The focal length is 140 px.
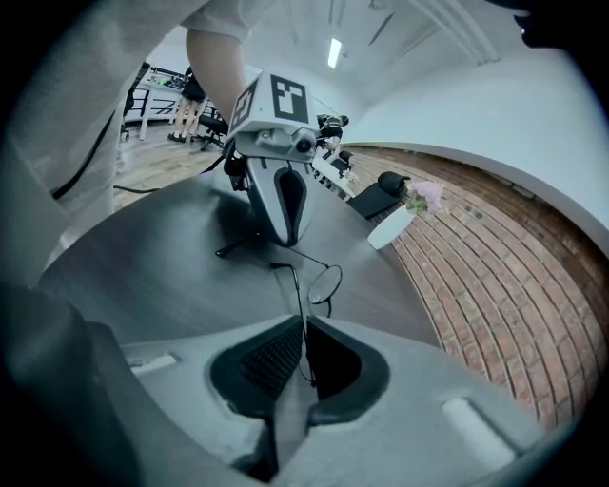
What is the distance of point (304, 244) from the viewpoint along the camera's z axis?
0.841 feet

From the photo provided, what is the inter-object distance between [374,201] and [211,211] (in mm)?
1094

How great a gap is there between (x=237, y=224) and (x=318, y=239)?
0.545 feet

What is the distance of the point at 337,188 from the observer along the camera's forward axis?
1.526m

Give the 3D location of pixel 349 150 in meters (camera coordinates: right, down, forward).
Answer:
(1.051, -2.238, 3.015)

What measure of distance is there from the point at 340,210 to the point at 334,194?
239mm

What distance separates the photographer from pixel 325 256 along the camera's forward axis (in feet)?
0.893

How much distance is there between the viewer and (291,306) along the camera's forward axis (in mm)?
155

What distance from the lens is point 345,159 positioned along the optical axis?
2.348 metres

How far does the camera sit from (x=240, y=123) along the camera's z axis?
113 mm

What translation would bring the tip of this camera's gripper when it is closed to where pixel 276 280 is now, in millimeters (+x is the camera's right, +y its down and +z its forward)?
(-29, -9, 62)

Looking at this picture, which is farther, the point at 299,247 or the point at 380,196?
the point at 380,196

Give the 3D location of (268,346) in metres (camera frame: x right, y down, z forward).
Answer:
(-0.020, 0.056, 0.066)

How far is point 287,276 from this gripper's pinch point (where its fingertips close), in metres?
0.079

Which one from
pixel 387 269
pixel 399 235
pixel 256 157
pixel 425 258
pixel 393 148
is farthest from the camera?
pixel 393 148

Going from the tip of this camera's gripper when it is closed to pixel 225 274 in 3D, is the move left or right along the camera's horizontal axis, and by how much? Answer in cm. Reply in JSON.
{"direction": "left", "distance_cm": 7.5}

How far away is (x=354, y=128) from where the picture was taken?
2.996m

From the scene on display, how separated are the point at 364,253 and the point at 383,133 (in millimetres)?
1927

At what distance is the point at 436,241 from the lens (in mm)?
585

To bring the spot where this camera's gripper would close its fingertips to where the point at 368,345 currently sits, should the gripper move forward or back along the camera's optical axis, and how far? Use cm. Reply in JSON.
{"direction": "back", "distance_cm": 4.9}

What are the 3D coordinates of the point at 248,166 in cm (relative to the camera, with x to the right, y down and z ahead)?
(-6.1, -8.2, 13.6)

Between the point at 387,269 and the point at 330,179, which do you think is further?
the point at 330,179

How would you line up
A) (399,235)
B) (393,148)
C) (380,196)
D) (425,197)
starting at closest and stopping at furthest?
(425,197) → (399,235) → (380,196) → (393,148)

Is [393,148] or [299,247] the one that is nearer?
[299,247]

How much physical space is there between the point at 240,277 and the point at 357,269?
0.253m

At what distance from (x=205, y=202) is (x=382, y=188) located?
123.1 centimetres

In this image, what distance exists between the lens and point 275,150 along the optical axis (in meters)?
0.146
